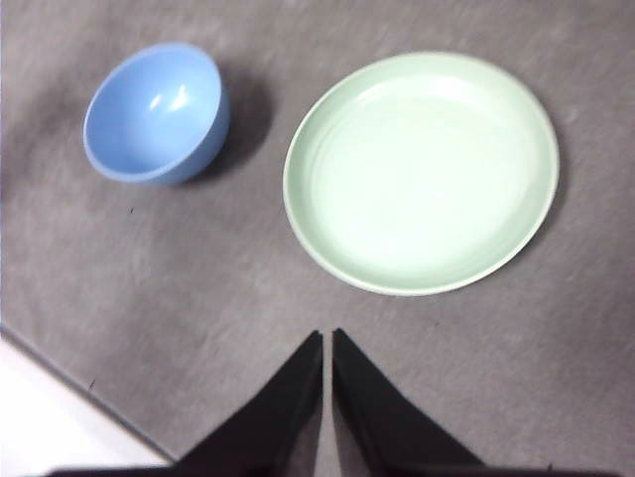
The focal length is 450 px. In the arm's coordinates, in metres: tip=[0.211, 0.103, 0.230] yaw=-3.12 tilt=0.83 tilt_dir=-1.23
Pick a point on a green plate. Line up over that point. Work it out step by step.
Green plate: at (421, 172)
Going straight down, the gripper lands at: (421, 398)
Gap right in the image ≈ 0.015 m
Gap up in the image ≈ 0.168 m
Image right, in the arm's axes = (cos(yaw), sin(yaw)) = (cos(-3.12), sin(-3.12)) = (-1.000, -0.022)
Image up, in the arm's axes = (-sin(yaw), cos(yaw)) = (0.022, -1.000)
Move = gap right × image right + gap up × image up = 0.015 × (-1.000, -0.022) + 0.168 × (0.022, -1.000) = (-0.011, -0.168) m
New position = tip + move = (0.211, 0.103) + (-0.011, -0.168) = (0.200, -0.065) m
Length of the move = √((-0.011)² + (-0.168)²) = 0.168 m
Already lined up (within 0.02 m)? 0.168 ≥ 0.02, so no
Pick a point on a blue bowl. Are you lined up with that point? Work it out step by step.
Blue bowl: at (156, 113)
Going straight down, the gripper lands at: (421, 398)
Gap right in the image ≈ -0.228 m
Gap up in the image ≈ 0.258 m
Image right, in the arm's axes = (cos(yaw), sin(yaw)) = (cos(-3.12), sin(-3.12)) = (-1.000, -0.022)
Image up, in the arm's axes = (-sin(yaw), cos(yaw)) = (0.022, -1.000)
Move = gap right × image right + gap up × image up = -0.228 × (-1.000, -0.022) + 0.258 × (0.022, -1.000) = (0.234, -0.253) m
New position = tip + move = (0.211, 0.103) + (0.234, -0.253) = (0.445, -0.150) m
Length of the move = √(0.234² + (-0.253)²) = 0.345 m
Lined up (within 0.02 m)? 0.345 ≥ 0.02, so no
